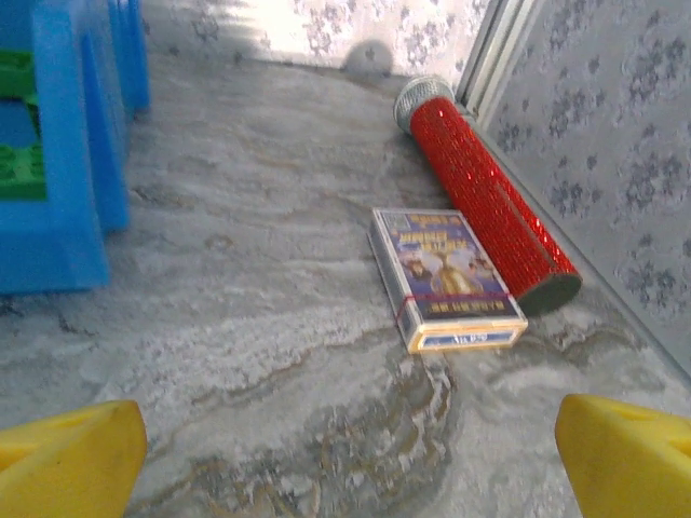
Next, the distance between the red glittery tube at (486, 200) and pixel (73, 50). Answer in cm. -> 21
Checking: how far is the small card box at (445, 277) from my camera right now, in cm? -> 22
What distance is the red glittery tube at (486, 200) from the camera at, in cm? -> 25
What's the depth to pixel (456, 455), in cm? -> 17
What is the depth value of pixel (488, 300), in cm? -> 21
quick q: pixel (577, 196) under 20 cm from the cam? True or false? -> false
